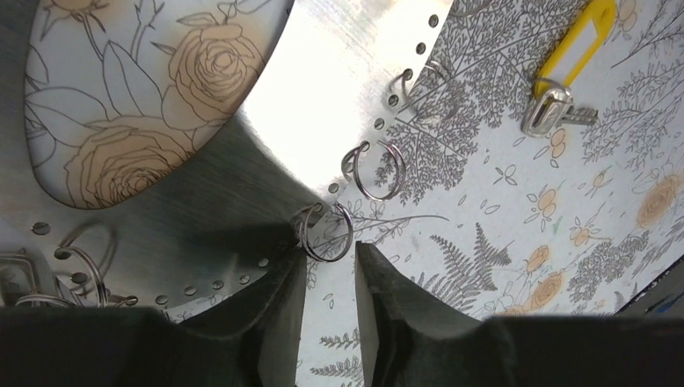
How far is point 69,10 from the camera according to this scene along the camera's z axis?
0.090 m

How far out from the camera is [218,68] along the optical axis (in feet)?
0.359

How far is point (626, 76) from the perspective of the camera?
7.63 inches

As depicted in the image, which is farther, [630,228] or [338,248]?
[630,228]

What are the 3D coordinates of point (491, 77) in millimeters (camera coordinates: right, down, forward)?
(61, -47, 155)

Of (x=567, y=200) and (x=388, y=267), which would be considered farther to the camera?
(x=567, y=200)

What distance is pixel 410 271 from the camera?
7.28 inches

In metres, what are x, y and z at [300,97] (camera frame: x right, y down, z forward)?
(-0.014, -0.031, 0.124)

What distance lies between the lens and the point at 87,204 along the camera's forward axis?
109mm

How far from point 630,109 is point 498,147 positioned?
9.5 cm

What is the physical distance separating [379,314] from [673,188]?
302 millimetres

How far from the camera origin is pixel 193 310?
0.140m

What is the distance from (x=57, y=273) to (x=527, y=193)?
0.205m

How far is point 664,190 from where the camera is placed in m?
0.268

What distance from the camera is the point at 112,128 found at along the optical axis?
0.104m

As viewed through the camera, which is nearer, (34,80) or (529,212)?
(34,80)

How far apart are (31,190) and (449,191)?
152mm

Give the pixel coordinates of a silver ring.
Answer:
[326, 231]
